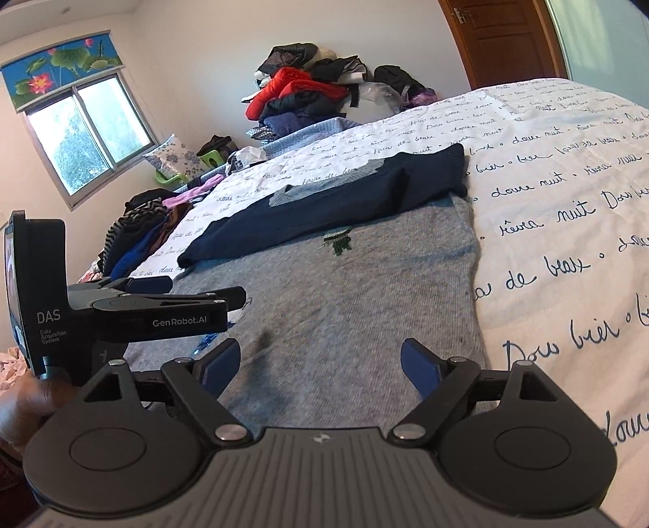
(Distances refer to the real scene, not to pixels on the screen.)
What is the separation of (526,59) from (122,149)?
3.488 m

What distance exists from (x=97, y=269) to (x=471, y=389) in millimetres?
1430

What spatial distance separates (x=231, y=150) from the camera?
2.726m

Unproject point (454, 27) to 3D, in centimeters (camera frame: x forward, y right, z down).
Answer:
(161.3, 103.0, -189.1)

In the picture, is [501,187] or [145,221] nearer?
[501,187]

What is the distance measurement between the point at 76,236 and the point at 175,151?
1.113 meters

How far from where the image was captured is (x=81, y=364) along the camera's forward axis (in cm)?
14.6

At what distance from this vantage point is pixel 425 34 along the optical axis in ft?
5.694

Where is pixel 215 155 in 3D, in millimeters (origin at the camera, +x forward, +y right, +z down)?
(2422, -933, -1019)

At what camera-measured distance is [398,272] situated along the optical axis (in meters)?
0.247

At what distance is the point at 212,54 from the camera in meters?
2.165

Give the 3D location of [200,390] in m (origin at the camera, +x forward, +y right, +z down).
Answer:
(0.073, -0.032, 0.032)

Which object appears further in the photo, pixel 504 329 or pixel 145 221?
pixel 145 221

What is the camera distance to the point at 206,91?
8.014 ft

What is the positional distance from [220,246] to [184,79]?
295.4 centimetres

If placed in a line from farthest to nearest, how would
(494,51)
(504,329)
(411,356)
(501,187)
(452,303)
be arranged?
(494,51) → (501,187) → (452,303) → (504,329) → (411,356)

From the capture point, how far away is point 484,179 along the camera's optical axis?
0.301 meters

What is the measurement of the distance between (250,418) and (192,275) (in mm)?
314

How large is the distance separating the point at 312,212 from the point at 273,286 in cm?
12.5

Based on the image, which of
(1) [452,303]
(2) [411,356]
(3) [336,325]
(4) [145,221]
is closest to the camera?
(2) [411,356]

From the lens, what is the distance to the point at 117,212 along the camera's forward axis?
6.618 feet

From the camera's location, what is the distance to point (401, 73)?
188.2 centimetres

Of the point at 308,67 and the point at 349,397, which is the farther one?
the point at 308,67
